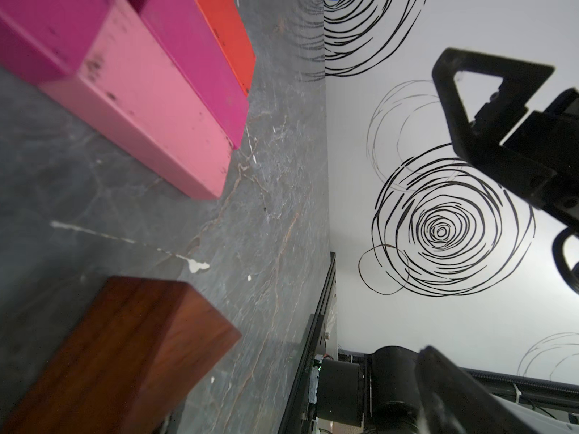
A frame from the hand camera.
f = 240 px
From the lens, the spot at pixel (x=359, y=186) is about 54 centimetres away.
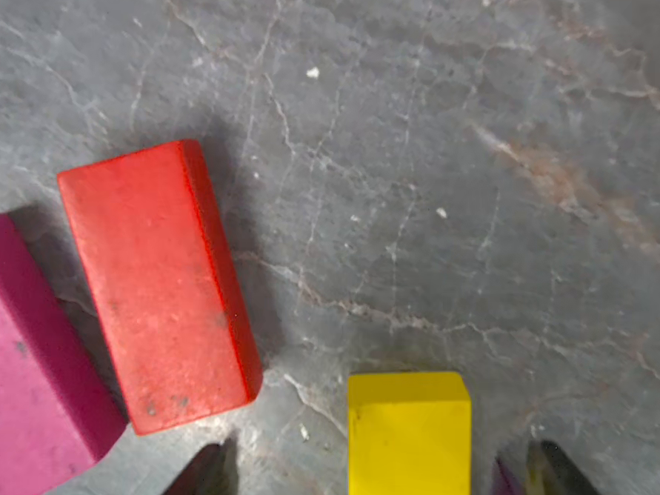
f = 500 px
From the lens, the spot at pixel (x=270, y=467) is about 14 centimetres away.
